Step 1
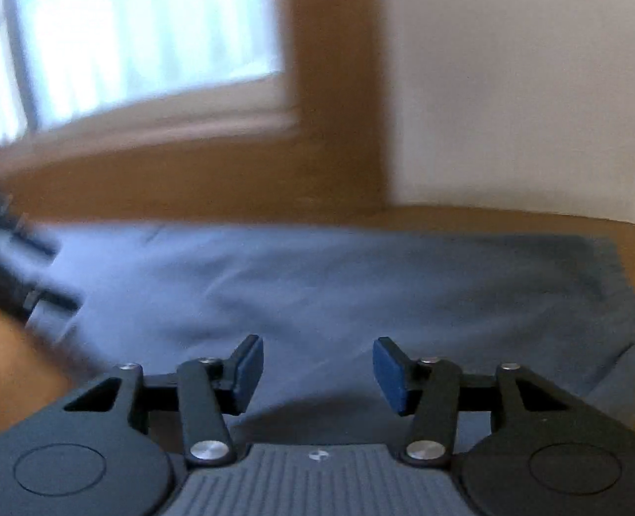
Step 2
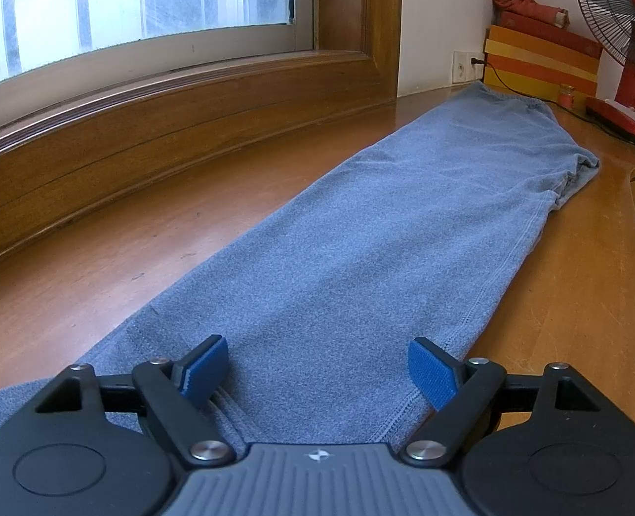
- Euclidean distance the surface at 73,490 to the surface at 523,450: 0.08 metres.
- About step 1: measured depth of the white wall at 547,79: 0.31 metres.
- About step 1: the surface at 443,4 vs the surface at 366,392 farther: The surface at 443,4.
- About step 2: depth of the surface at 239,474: 0.05 metres.
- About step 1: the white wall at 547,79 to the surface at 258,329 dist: 0.39 metres.
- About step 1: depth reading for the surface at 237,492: 0.05 metres.
